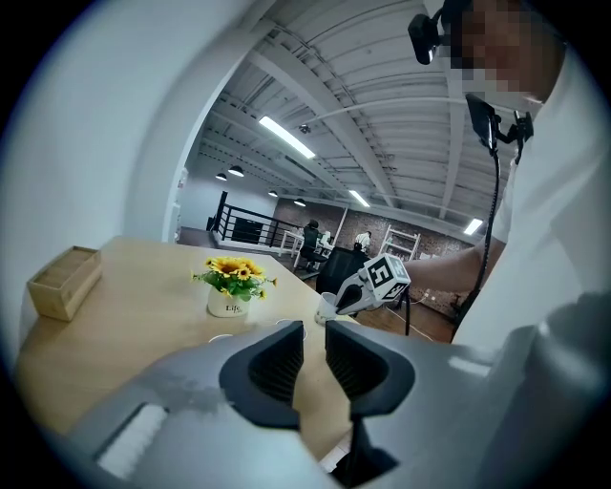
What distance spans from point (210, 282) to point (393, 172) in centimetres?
370.3

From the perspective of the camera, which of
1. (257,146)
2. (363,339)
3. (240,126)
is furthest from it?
(257,146)

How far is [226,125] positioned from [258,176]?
2.318m

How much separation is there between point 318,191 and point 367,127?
3267mm

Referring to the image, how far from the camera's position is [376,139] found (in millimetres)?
2066

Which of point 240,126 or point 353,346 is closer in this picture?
point 353,346

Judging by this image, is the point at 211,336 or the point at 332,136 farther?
the point at 332,136

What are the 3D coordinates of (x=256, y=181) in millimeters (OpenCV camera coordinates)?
(-1992, -2438, 5072)

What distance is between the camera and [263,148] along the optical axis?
11.576 feet

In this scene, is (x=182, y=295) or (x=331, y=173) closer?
(x=182, y=295)

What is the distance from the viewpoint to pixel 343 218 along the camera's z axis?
4.804 meters

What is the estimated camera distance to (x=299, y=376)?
259 millimetres

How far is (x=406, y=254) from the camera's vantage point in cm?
374.3

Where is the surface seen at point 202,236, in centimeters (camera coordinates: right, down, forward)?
(-270.4, -24.0, 321.4)

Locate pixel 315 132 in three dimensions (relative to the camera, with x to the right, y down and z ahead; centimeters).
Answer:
(13.5, -222.4, 239.9)

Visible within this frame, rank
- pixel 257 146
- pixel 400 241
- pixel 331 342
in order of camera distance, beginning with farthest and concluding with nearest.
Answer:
pixel 400 241 → pixel 257 146 → pixel 331 342

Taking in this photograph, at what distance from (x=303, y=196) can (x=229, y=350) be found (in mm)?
5498

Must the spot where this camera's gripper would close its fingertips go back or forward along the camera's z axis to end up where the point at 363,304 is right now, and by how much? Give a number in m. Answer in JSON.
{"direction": "forward", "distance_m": 0.207}

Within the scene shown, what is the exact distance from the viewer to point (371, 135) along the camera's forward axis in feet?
6.567

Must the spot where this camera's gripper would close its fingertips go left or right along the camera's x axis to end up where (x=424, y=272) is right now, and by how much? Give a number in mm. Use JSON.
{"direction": "right", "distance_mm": 263}

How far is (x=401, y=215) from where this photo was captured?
13.008 feet

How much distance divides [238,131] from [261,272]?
14.045ft

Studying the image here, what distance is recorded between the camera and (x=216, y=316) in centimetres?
34.1

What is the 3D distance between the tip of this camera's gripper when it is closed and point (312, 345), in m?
0.355

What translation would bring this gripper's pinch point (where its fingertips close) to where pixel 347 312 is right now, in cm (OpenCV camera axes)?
(9.0, 11.4, 22.6)

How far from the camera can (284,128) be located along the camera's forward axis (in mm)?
1784

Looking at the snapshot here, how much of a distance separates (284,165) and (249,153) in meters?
1.209
